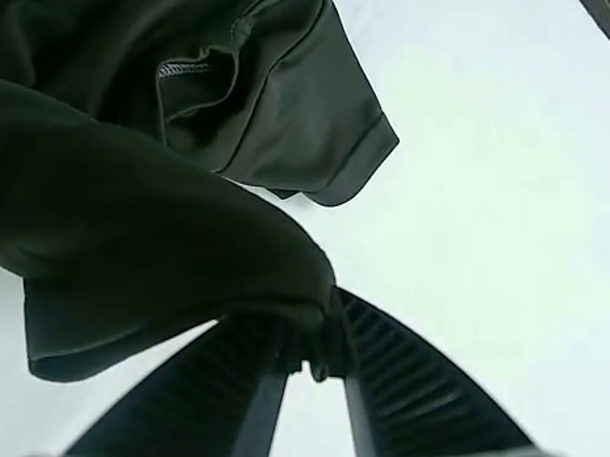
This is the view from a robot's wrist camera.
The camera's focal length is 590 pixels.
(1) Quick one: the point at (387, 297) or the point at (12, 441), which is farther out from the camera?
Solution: The point at (387, 297).
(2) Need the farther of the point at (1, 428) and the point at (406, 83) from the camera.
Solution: The point at (406, 83).
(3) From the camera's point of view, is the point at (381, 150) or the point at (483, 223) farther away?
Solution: The point at (483, 223).
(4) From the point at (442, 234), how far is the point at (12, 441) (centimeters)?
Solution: 24.1 centimetres.
